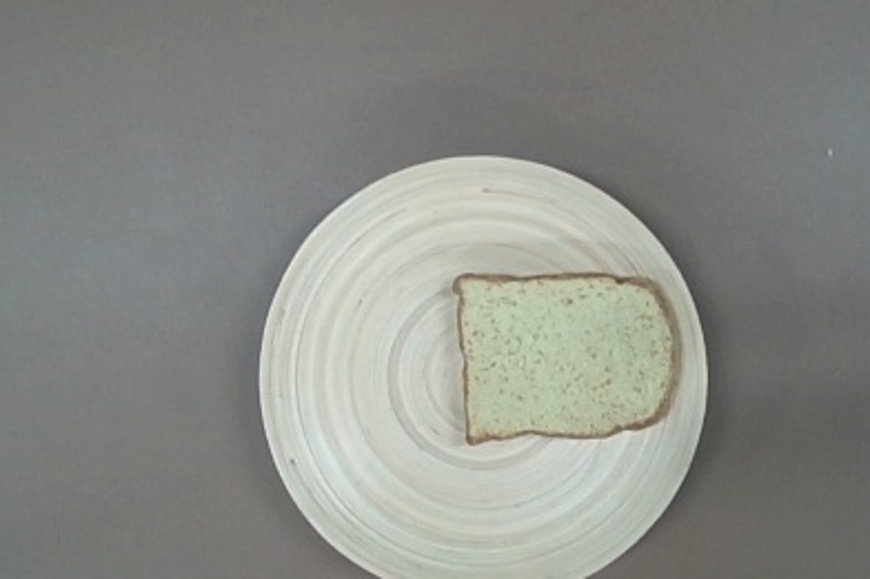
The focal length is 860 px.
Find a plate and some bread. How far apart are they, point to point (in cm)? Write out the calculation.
Plate: at (396, 473), depth ≈ 61.5 cm
Bread: at (564, 356), depth ≈ 58.0 cm
Gap across the image ≈ 14.4 cm
Depth gap = 61.5 - 58.0 = 3.5 cm
Distance = sqrt(gap across the image^2 + depth gap^2) = sqrt(14.4^2 + 3.5^2) = 14.8 cm
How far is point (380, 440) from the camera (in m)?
0.614
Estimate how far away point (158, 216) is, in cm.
61.9
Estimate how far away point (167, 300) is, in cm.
62.4
